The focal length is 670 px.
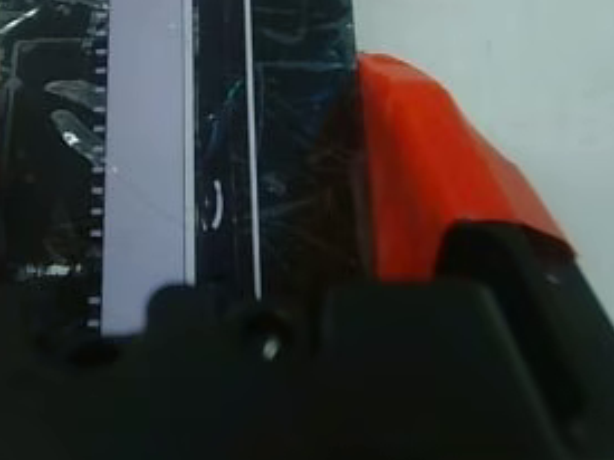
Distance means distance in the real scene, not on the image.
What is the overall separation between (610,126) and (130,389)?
0.146m

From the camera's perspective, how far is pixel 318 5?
113 mm

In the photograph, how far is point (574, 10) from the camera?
177mm

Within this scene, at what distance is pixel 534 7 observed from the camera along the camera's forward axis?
6.88 inches

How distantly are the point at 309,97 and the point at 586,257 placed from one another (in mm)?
76

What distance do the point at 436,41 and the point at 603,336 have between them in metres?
0.104

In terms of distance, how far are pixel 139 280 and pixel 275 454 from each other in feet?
0.176

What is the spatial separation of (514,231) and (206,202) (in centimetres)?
4.3

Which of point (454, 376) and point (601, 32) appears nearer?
point (454, 376)

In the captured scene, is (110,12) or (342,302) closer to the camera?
(342,302)

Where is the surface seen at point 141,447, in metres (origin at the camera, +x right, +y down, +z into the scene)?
(-0.012, 0.016, 0.049)

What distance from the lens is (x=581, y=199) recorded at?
0.159m

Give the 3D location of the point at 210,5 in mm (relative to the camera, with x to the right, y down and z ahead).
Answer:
(-16, -37, 108)

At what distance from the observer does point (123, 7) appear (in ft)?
0.345

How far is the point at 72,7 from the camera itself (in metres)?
0.104

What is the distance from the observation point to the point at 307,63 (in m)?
0.111

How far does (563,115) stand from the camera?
165mm

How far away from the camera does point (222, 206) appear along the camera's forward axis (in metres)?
0.103

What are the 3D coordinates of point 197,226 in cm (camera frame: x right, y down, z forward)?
(-1.6, 0.0, 10.2)

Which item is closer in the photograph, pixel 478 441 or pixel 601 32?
pixel 478 441

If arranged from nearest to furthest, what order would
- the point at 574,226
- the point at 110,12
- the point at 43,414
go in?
1. the point at 43,414
2. the point at 110,12
3. the point at 574,226

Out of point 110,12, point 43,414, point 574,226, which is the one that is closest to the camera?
point 43,414

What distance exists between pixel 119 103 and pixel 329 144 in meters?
0.035
